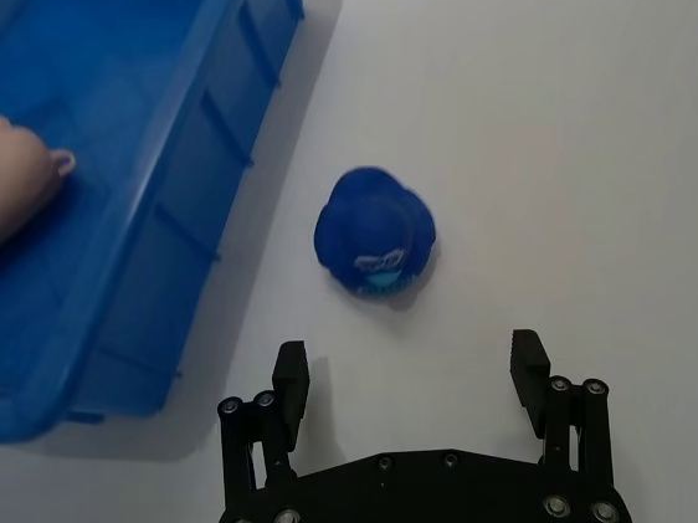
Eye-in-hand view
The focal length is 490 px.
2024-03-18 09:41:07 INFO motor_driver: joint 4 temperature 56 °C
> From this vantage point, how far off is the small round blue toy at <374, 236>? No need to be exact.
0.17 m
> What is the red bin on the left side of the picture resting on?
The bin is blue, not red, and it rests on a white surface.
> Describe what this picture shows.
A black two-fingered gripper reaches over a white surface toward a small, rounded, lobed blue object with pale markings, with a blue bin holding a pinkish-beige item on the left.
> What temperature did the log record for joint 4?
The log recorded 56 °C for joint 4.
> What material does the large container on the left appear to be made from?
It appears to be made of plastic.
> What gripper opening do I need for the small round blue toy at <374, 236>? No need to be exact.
0.05 m
